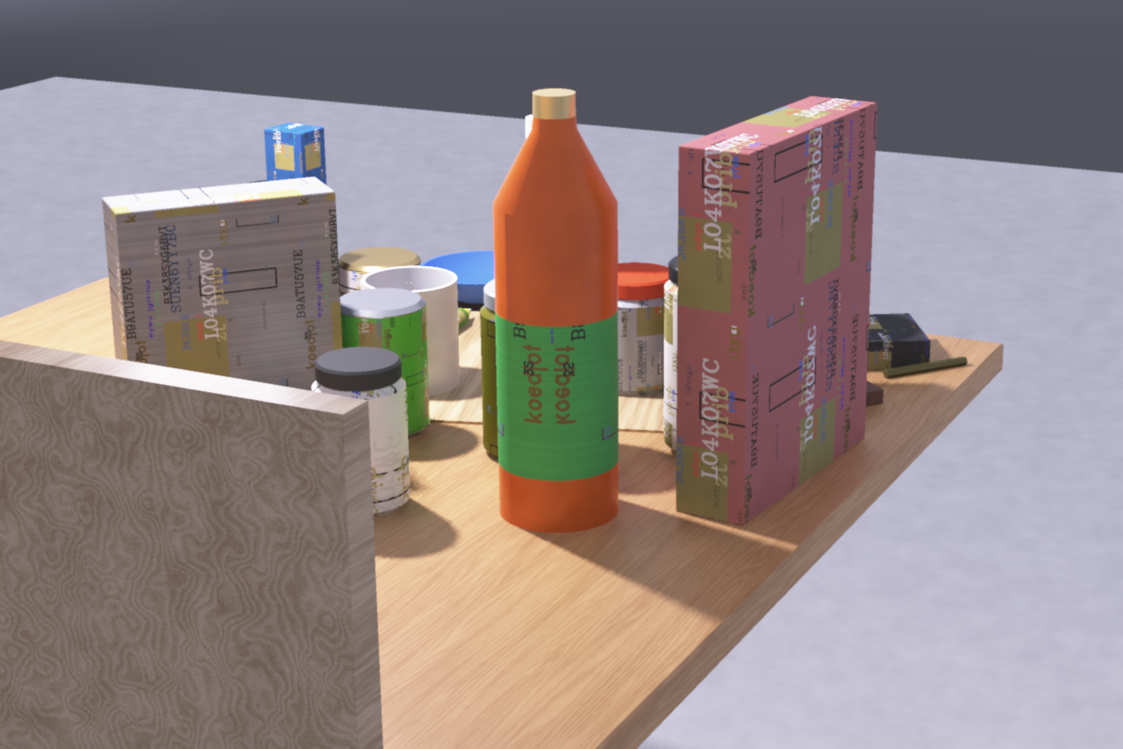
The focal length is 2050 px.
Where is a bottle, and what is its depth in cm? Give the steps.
Pixel: (556, 329)
Edge pixels: (554, 88), (557, 532)
Apparent span = sqrt((557 - 554)**2 + (532 - 88)**2) = 444 px
Physical span ~ 31.7 cm
Depth = focal length * physical span / apparent span = 2050 * 31.7 / 444 = 146.4 cm
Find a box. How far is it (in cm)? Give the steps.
Pixel: (226, 279)
Edge pixels: (111, 300), (338, 281)
Apparent span = sqrt((338 - 111)**2 + (300 - 281)**2) = 228 px
Physical span ~ 17.4 cm
Depth = focal length * physical span / apparent span = 2050 * 17.4 / 228 = 156.4 cm
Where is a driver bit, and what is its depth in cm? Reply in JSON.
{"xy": [925, 367], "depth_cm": 180.8}
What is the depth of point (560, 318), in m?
1.423
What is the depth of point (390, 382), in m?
1.480
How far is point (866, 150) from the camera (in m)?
1.561
